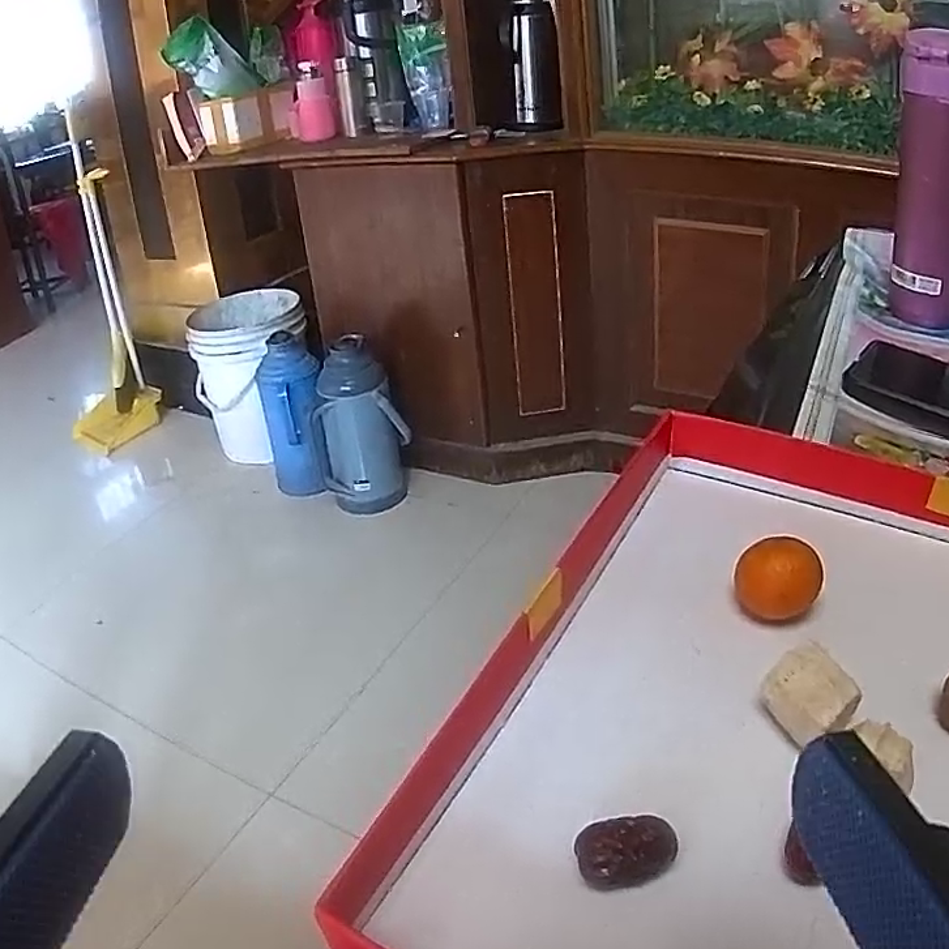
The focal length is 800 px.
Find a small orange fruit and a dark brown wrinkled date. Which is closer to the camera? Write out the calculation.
Small orange fruit: at (778, 581), depth ≈ 25.5 cm
Dark brown wrinkled date: at (625, 851), depth ≈ 18.6 cm
Comparison: 18.6 < 25.5
Closer to the camera: dark brown wrinkled date
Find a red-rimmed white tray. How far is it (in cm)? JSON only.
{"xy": [618, 699], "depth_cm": 24.5}
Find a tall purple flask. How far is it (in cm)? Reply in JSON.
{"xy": [944, 62], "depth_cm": 40.6}
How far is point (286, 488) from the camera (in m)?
1.804
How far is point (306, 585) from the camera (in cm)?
154.4
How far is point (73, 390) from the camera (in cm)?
250.8
